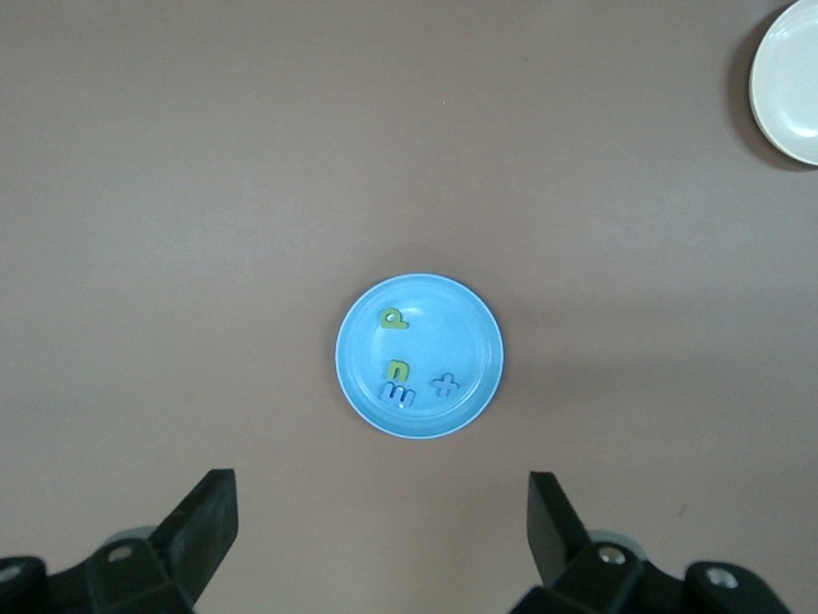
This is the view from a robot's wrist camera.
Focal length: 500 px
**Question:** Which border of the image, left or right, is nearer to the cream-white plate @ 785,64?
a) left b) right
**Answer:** b

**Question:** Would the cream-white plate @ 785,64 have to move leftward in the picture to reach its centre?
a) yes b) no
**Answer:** a

